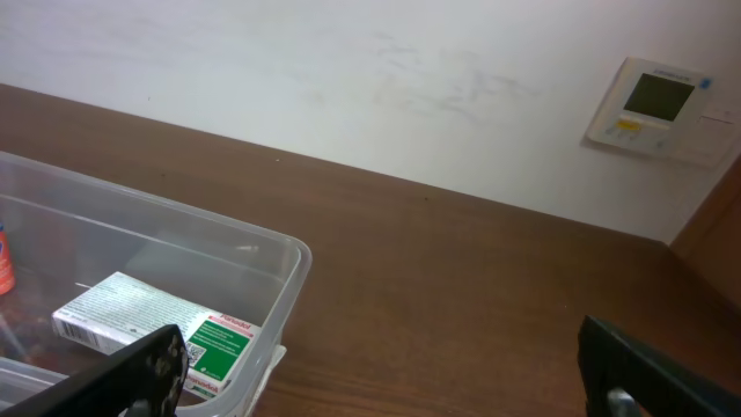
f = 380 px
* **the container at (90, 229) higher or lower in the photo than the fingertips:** higher
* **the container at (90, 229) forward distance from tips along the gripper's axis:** 17.2 cm
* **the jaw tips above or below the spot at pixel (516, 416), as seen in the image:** above
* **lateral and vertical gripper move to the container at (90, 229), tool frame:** 20.7 cm left; 6.0 cm down
